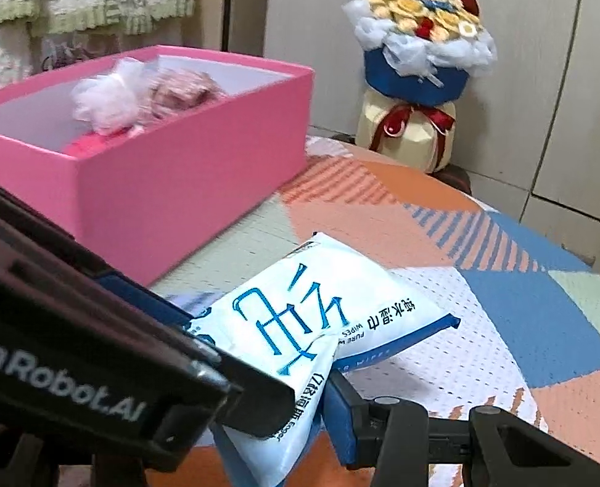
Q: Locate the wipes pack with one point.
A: [312, 312]
